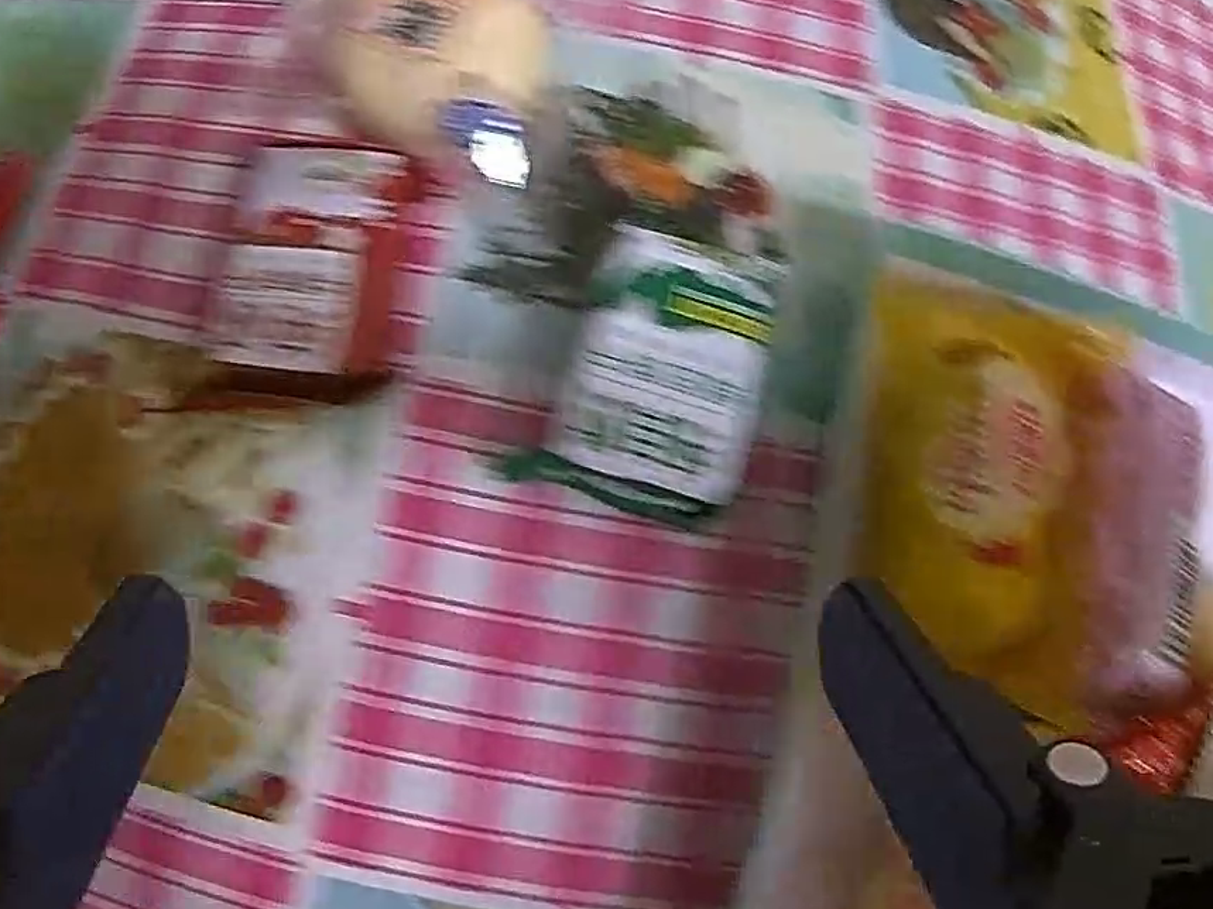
how far away is the checked tablecloth at pixel (545, 652) from the camera in this shot
around 191 mm
At which pixel can you see a dark red packet, and how far away, in mm?
(305, 271), 200 mm
Give a pixel on a green-labelled packet, and its distance along the optical axis in mm.
(665, 370), 193 mm
